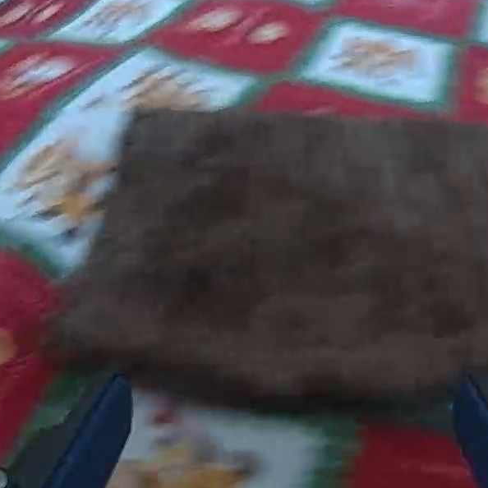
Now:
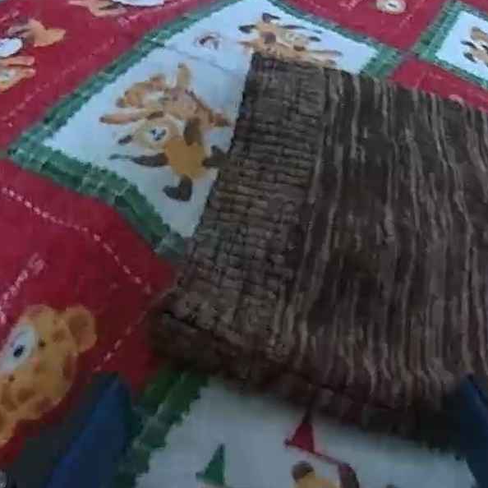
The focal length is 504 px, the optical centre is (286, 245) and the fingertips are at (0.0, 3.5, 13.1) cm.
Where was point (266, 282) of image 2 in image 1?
[130, 295]
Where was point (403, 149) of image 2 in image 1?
[256, 168]
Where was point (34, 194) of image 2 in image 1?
out of view
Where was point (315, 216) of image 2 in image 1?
[170, 238]
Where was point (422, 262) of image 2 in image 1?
[262, 264]
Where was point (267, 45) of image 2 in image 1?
[149, 96]
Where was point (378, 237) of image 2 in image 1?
[220, 248]
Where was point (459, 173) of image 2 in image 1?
[308, 181]
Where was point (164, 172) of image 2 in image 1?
[61, 220]
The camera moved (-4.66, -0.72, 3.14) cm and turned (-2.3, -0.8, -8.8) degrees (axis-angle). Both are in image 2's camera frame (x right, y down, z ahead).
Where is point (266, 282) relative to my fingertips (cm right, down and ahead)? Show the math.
Match in image 1: (130, 295)
Lens distortion: small
Without the rotation = (130, 295) rotated by (2.3, 0.8, 8.8) degrees = (134, 251)
Disparity in x = 134 - 266 = -132 px
Pixels from centre = 134 - 286 = -152 px
Depth = (focal length * move right - pixels from centre * move ahead) / disparity = (504 * (-4.66) - (-152) * 3.14) / (-132) = (-2348.64 - (-477.28)) / (-132) = -1871.36 / (-132) = 14.2 cm
Right of the camera = (x - centre x) * depth / focal length = (266 - 286) * 14.2 / 504 = -0.6 cm
Down from the camera = (y - centre y) * depth / focal length = (282 - 245) * 14.2 / 504 = 1.0 cm
Offset = (right, down, depth) - fingertips = (-0.6, 1.0, 14.2) - (0.0, 3.5, 13.1) = (-0.6, -2.5, 1.1) cm
Would closing now pinch that exact spot? no
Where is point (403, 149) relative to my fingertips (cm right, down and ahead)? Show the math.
Match in image 1: (256, 168)
Lens distortion: small
Without the rotation = (256, 168) rotated by (2.3, 0.8, 8.8) degrees = (277, 144)
Disparity in x = 277 - 403 = -126 px
Pixels from centre = 277 - 286 = -9 px
Depth = (focal length * move right - pixels from centre * move ahead) / disparity = (504 * (-4.66) - (-9) * 3.14) / (-126) = (-2348.64 - (-28.26)) / (-126) = -2320.38 / (-126) = 18.4 cm
Right of the camera: about 4.4 cm
Down from the camera: about -3.6 cm
Offset = (right, down, depth) - fingertips = (4.4, -3.6, 18.4) - (0.0, 3.5, 13.1) = (4.4, -7.1, 5.3) cm
Would closing now pinch that exact spot? no
